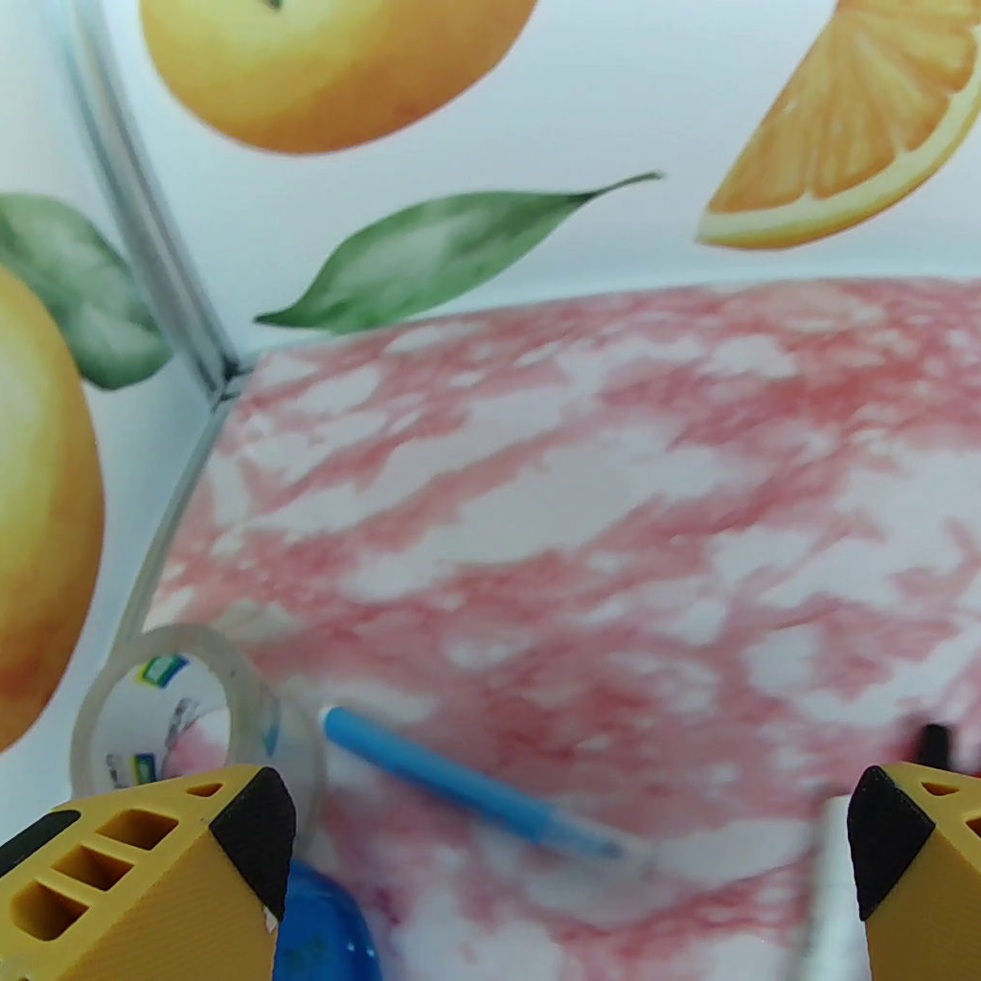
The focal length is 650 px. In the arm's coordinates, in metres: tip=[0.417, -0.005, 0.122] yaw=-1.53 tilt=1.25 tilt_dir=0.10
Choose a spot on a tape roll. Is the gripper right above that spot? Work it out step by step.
Tape roll: pixel (174, 675)
Spot straight below the gripper: (606, 891)
Gap right in the image ≈ -0.167 m
Gap up in the image ≈ 0.071 m
Image right, in the arm's axes = (cos(yaw), sin(yaw)) = (cos(-1.53), sin(-1.53)) = (0.041, -0.999)
Image up, in the arm's axes = (-sin(yaw), cos(yaw)) = (0.999, 0.041)
Move = gap right × image right + gap up × image up = -0.167 × (0.041, -0.999) + 0.071 × (0.999, 0.041) = (0.064, 0.170) m
Target = tip + move = (0.417, -0.005) + (0.064, 0.170) = (0.481, 0.165) m
Distance to move = √(0.064² + 0.170²) = 0.182 m
Lined up (within 0.02 m)? 0.182 ≥ 0.02, so no
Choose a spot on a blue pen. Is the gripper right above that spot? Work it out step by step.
Blue pen: pixel (532, 819)
Spot straight below the gripper: (606, 891)
Gap right in the image ≈ -0.022 m
Gap up in the image ≈ 0.025 m
Image right, in the arm's axes = (cos(yaw), sin(yaw)) = (cos(-1.53), sin(-1.53)) = (0.041, -0.999)
Image up, in the arm's axes = (-sin(yaw), cos(yaw)) = (0.999, 0.041)
Move = gap right × image right + gap up × image up = -0.022 × (0.041, -0.999) + 0.025 × (0.999, 0.041) = (0.024, 0.023) m
Target = tip + move = (0.417, -0.005) + (0.024, 0.023) = (0.441, 0.018) m
Distance to move = √(0.024² + 0.023²) = 0.033 m
Lined up (within 0.02 m)? 0.033 ≥ 0.02, so no
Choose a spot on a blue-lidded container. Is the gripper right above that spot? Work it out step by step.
Blue-lidded container: pixel (323, 931)
Spot straight below the gripper: (606, 891)
Gap right in the image ≈ -0.085 m
Gap up in the image ≈ -0.021 m
Image right, in the arm's axes = (cos(yaw), sin(yaw)) = (cos(-1.53), sin(-1.53)) = (0.041, -0.999)
Image up, in the arm's axes = (-sin(yaw), cos(yaw)) = (0.999, 0.041)
Move = gap right × image right + gap up × image up = -0.085 × (0.041, -0.999) + (-0.021) × (0.999, 0.041) = (-0.024, 0.084) m
Target = tip + move = (0.417, -0.005) + (-0.024, 0.084) = (0.393, 0.079) m
Distance to move = √((-0.024)² + 0.084²) = 0.087 m
Lined up (within 0.02 m)? 0.087 ≥ 0.02, so no
